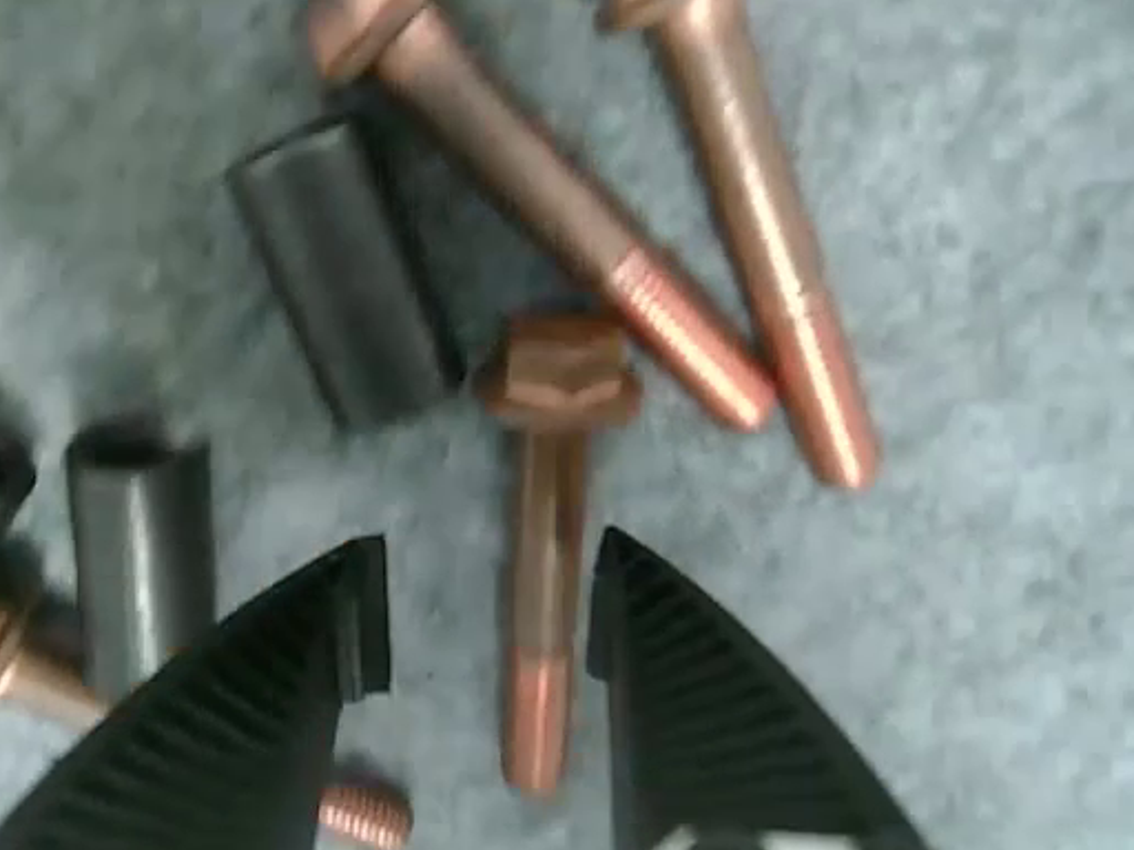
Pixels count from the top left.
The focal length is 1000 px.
From the image, the width of the dark sleeve is estimated at 0.7 in.
Tip to tip, the dark sleeve measures about 1.4 in.
The distance separating the desk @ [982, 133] and the dark sleeve @ [351, 266] is roughly 3.1 in.
The distance from the camera to the desk is 4.8 in.
